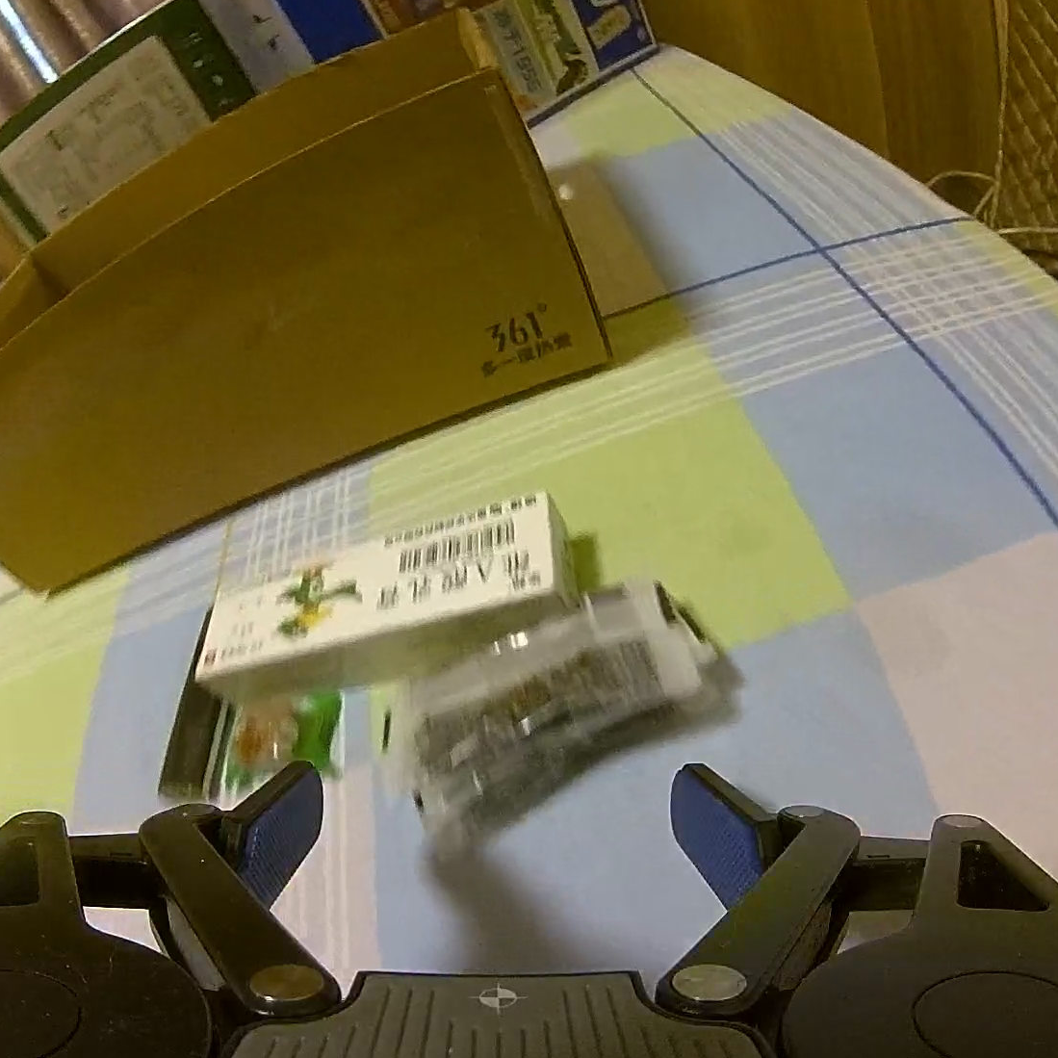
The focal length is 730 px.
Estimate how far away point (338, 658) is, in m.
0.221
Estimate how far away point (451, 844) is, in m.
0.192
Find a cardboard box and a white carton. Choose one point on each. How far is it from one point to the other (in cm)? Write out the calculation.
Cardboard box: at (351, 264), depth ≈ 23.0 cm
White carton: at (394, 607), depth ≈ 21.4 cm
Offset across the image ≈ 12.2 cm
Depth offset = 23.0 - 21.4 = 1.6 cm
Total distance = sqrt(offset across the image^2 + depth offset^2) = sqrt(12.2^2 + 1.6^2) = 12.3 cm
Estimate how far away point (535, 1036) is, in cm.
5.1
